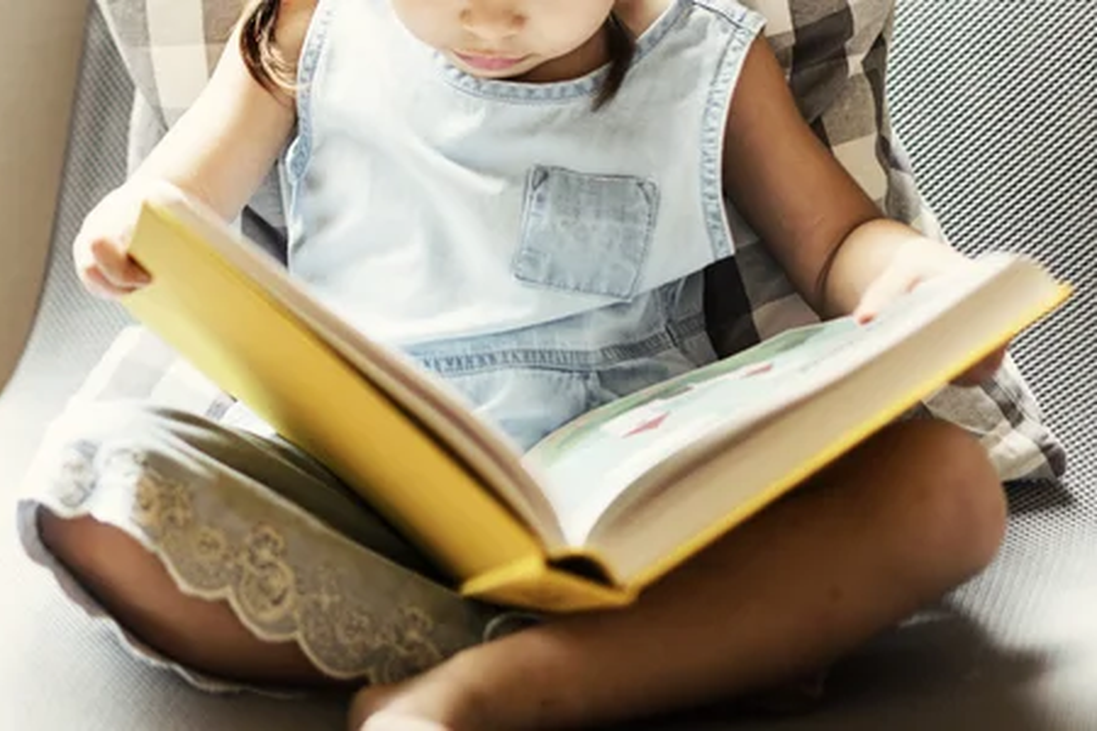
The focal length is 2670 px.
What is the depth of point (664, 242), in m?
1.515
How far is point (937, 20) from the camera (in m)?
1.691
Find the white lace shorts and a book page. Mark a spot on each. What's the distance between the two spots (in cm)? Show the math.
White lace shorts: pixel (249, 542), depth ≈ 130.5 cm
Book page: pixel (830, 413), depth ≈ 121.3 cm
Difference in the image plane ≈ 27.5 cm
Depth difference = 130.5 - 121.3 = 9.2 cm
Total distance = sqrt(difference in the image plane^2 + depth difference^2) = sqrt(27.5^2 + 9.2^2) = 29.0 cm
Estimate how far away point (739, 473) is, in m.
1.207
